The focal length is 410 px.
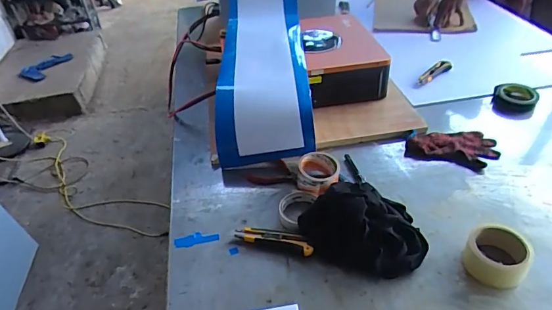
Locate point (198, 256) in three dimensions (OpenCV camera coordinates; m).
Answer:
(-0.142, 0.186, 0.753)

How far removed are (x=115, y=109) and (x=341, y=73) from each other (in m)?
1.87

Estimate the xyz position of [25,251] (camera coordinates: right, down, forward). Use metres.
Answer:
(-0.938, 0.364, 1.543)

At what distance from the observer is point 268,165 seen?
36.61 inches

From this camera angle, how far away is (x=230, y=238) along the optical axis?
77.4cm

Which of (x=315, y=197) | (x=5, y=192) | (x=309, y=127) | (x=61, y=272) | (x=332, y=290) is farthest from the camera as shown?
(x=5, y=192)

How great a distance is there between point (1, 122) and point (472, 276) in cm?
250.3

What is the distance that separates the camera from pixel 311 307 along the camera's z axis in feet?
2.15

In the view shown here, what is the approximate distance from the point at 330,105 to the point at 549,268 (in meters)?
0.60

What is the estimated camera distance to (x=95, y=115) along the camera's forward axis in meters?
2.54

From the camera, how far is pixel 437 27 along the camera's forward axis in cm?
143.2

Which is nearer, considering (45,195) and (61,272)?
(61,272)

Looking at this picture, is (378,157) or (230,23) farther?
(230,23)

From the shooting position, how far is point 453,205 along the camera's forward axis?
2.628ft

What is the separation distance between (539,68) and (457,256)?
2.795 feet

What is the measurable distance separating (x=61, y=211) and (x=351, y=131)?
1.55 metres

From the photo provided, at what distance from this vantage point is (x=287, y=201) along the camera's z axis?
32.52 inches

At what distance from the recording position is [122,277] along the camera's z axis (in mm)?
1614

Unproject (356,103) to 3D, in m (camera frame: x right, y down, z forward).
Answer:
(0.210, -0.135, 1.074)

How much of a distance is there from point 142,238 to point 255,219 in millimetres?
1123

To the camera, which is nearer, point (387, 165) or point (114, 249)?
point (387, 165)

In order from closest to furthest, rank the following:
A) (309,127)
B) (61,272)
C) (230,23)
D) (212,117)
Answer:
(309,127)
(212,117)
(230,23)
(61,272)

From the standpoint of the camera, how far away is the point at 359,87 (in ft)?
3.50
